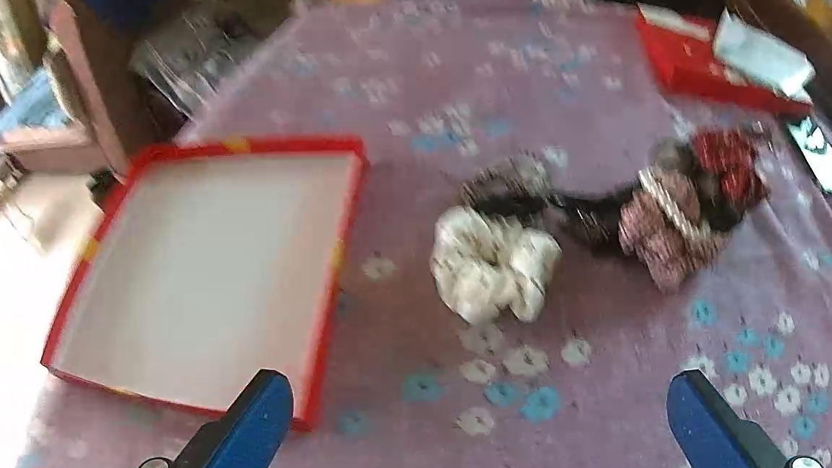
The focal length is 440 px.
Question: If the white scrunchie at <491, 271> is tapped gently on its right side as the camera sees it, so it shifts a bit, are the black phone and the white scrunchie at <491, 271> closer together or further apart afterwards?
Answer: further apart

Question: Left or right: which direction should I push the red box lid to widen its gap from the photo's centre line?
Answer: right

Question: If only the left half of the picture were kept, would the dark red dotted scrunchie at <725, 164> be cropped out?
Answer: yes

Question: If the black phone had been mistakenly moved to exactly where the pink striped scrunchie at <660, 236> is, which way would it need to go back in the image, left or right?
Answer: right

Question: Suppose a laser rangefinder on the camera measures both. Which reflection returns sooner, the black phone or the white scrunchie at <491, 271>?
Answer: the white scrunchie

Question: If the dark red dotted scrunchie at <725, 164> tows the dark beaded headband behind it, which way is the pair heading in the image, left or right?
Answer: right

